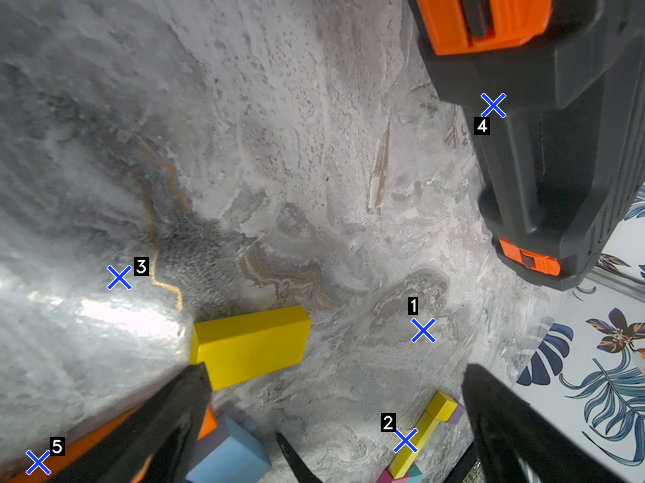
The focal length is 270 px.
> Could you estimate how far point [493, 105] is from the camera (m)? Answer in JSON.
{"value_m": 0.13}
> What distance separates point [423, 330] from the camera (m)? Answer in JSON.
{"value_m": 0.28}
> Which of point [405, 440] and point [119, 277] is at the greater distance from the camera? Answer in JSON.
{"value": "point [405, 440]"}
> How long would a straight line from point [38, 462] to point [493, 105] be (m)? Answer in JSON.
{"value_m": 0.25}
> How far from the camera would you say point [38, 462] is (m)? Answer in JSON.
{"value_m": 0.12}
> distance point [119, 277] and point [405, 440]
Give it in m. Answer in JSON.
{"value_m": 0.41}
